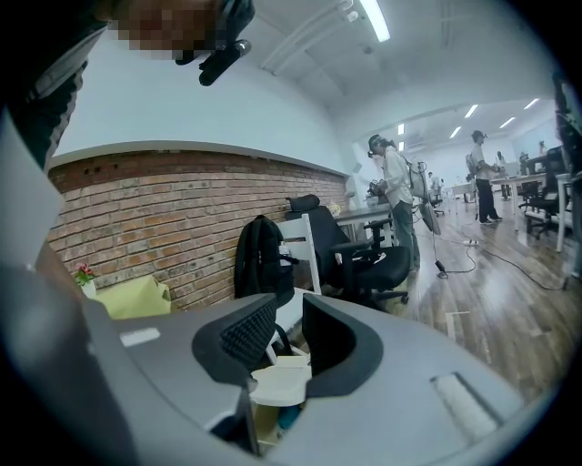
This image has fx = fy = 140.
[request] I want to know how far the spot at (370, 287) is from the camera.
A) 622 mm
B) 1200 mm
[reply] A)
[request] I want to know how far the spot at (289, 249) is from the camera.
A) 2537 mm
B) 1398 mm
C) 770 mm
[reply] C)
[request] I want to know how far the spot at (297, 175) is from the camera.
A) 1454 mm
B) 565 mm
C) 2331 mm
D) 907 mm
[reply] A)
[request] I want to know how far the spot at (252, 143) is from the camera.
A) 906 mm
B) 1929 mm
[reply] A)
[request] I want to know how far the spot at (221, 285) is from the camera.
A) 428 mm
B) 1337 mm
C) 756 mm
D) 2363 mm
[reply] C)
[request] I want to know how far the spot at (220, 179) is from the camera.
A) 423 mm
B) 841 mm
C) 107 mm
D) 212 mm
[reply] B)
